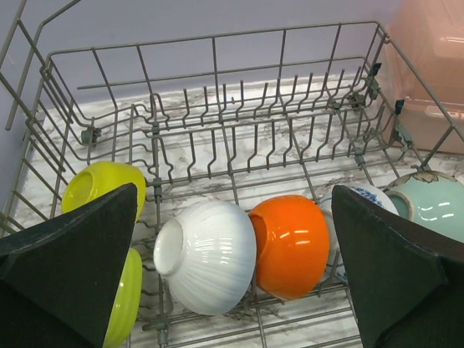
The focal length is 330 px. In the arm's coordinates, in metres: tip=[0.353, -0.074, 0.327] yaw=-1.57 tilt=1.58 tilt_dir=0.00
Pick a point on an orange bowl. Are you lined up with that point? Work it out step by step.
Orange bowl: at (289, 222)
Going straight down, the gripper lands at: (238, 337)
Error right in the picture ≈ 0.051 m
Error up in the picture ≈ 0.081 m
Picture right, in the arm's axes = (cos(yaw), sin(yaw)) = (cos(-1.57), sin(-1.57)) = (0.001, -1.000)
Picture up, in the arm's axes = (-sin(yaw), cos(yaw)) = (1.000, 0.001)
Move = error right × picture right + error up × picture up = 0.051 × (0.001, -1.000) + 0.081 × (1.000, 0.001) = (0.081, -0.051) m
New position = tip + move = (0.353, -0.074) + (0.081, -0.051) = (0.434, -0.125) m
Distance to move = √(0.081² + (-0.051)²) = 0.096 m
Lined up (within 0.02 m)? 0.096 ≥ 0.02, so no
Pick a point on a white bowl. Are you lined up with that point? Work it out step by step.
White bowl: at (206, 248)
Going straight down, the gripper lands at: (238, 337)
Error right in the picture ≈ -0.030 m
Error up in the picture ≈ 0.047 m
Picture right, in the arm's axes = (cos(yaw), sin(yaw)) = (cos(-1.57), sin(-1.57)) = (0.001, -1.000)
Picture up, in the arm's axes = (-sin(yaw), cos(yaw)) = (1.000, 0.001)
Move = error right × picture right + error up × picture up = -0.030 × (0.001, -1.000) + 0.047 × (1.000, 0.001) = (0.047, 0.030) m
New position = tip + move = (0.353, -0.074) + (0.047, 0.030) = (0.400, -0.044) m
Distance to move = √(0.047² + 0.030²) = 0.056 m
Lined up (within 0.02 m)? 0.056 ≥ 0.02, so no
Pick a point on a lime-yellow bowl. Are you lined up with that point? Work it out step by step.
Lime-yellow bowl: at (101, 176)
Going straight down, the gripper lands at: (238, 337)
Error right in the picture ≈ -0.160 m
Error up in the picture ≈ 0.139 m
Picture right, in the arm's axes = (cos(yaw), sin(yaw)) = (cos(-1.57), sin(-1.57)) = (0.001, -1.000)
Picture up, in the arm's axes = (-sin(yaw), cos(yaw)) = (1.000, 0.001)
Move = error right × picture right + error up × picture up = -0.160 × (0.001, -1.000) + 0.139 × (1.000, 0.001) = (0.139, 0.160) m
New position = tip + move = (0.353, -0.074) + (0.139, 0.160) = (0.492, 0.086) m
Distance to move = √(0.139² + 0.160²) = 0.212 m
Lined up (within 0.02 m)? 0.212 ≥ 0.02, so no
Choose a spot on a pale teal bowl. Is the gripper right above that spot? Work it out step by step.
Pale teal bowl: at (432, 199)
Going straight down, the gripper lands at: (238, 337)
Error right in the picture ≈ 0.207 m
Error up in the picture ≈ 0.106 m
Picture right, in the arm's axes = (cos(yaw), sin(yaw)) = (cos(-1.57), sin(-1.57)) = (0.001, -1.000)
Picture up, in the arm's axes = (-sin(yaw), cos(yaw)) = (1.000, 0.001)
Move = error right × picture right + error up × picture up = 0.207 × (0.001, -1.000) + 0.106 × (1.000, 0.001) = (0.106, -0.207) m
New position = tip + move = (0.353, -0.074) + (0.106, -0.207) = (0.459, -0.281) m
Distance to move = √(0.106² + (-0.207)²) = 0.233 m
Lined up (within 0.02 m)? 0.233 ≥ 0.02, so no
